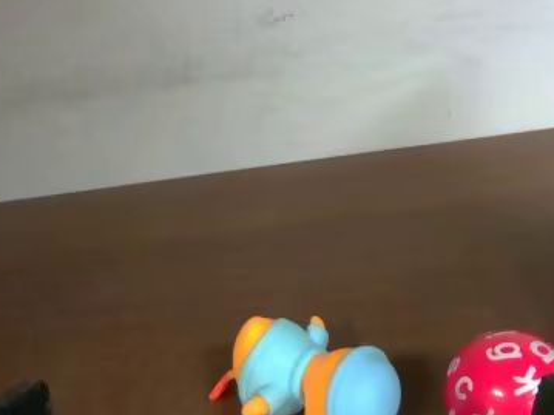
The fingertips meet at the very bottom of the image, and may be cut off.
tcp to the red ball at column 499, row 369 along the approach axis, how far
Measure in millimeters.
109 mm
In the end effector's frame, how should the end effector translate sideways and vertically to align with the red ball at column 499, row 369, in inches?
3.7 in right / 3.5 in down
